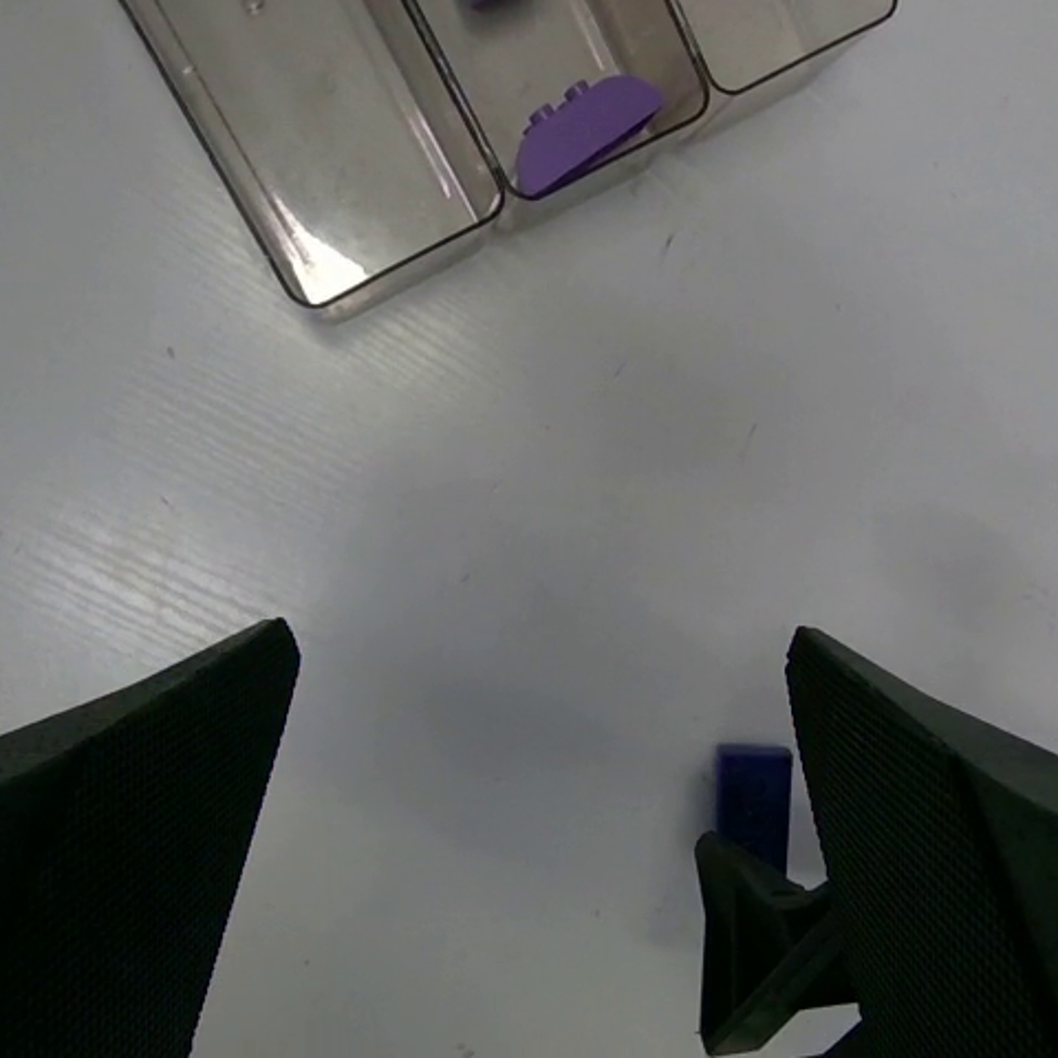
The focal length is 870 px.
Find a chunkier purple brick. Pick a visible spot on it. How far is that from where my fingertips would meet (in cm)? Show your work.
Where the fingertips would meet: at (537, 637), depth ≈ 14.9 cm
Chunkier purple brick: at (567, 137), depth ≈ 30.1 cm
Forward = object depth − fingertip depth = 30.1 − 14.9 = 15.2 cm
Right of the fingertips ≈ 0.4 cm
Down from the fingertips ≈ -15.7 cm
Distance = √(forward² + right² + down²) = √(15.2² + 0.4² + (-15.7)²) = 21.9 cm
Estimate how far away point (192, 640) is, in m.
0.332
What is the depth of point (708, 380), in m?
0.360
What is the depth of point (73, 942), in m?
0.086
